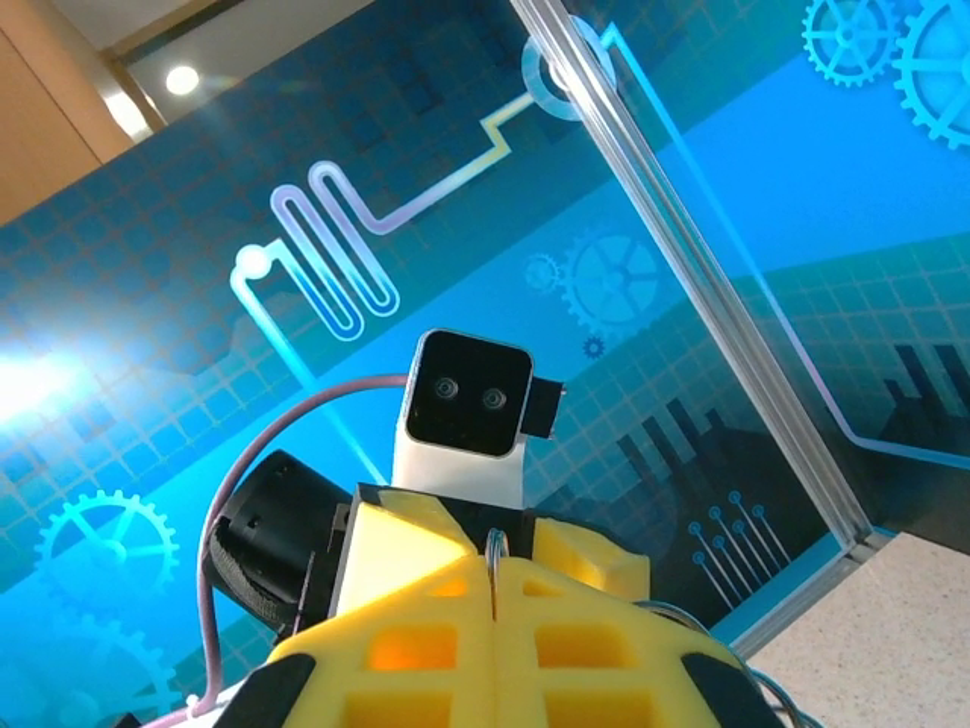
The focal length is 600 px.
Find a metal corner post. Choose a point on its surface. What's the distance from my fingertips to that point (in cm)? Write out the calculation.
Where the fingertips would meet: pixel (496, 590), depth ≈ 9.3 cm
Metal corner post: pixel (600, 102), depth ≈ 75.2 cm
Forward = object depth − fingertip depth = 75.2 − 9.3 = 65.9 cm
Right of the fingertips ≈ 14.4 cm
Down from the fingertips ≈ -37.6 cm
Total distance = √(forward² + right² + down²) = √(65.9² + 14.4² + (-37.6)²) = 77.2 cm
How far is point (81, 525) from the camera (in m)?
0.69
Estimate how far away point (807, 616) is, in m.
0.75
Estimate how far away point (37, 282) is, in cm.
66.9
